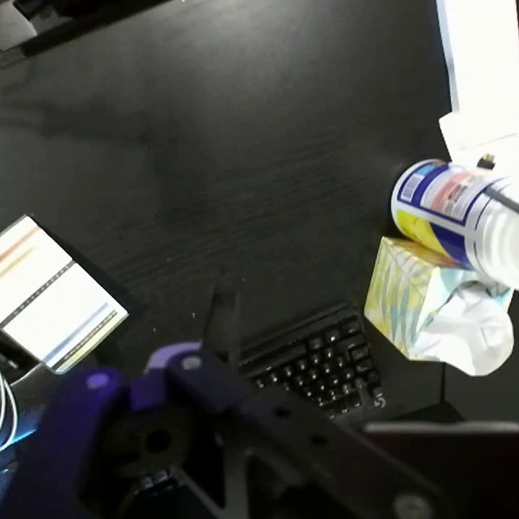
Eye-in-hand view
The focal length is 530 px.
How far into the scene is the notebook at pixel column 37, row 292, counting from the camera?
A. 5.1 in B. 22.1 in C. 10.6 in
B
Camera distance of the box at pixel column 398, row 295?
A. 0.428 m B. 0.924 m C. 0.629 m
C
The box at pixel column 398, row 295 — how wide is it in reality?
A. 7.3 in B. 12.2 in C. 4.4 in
C
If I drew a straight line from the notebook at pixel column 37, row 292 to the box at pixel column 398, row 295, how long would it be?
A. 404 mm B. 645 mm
A
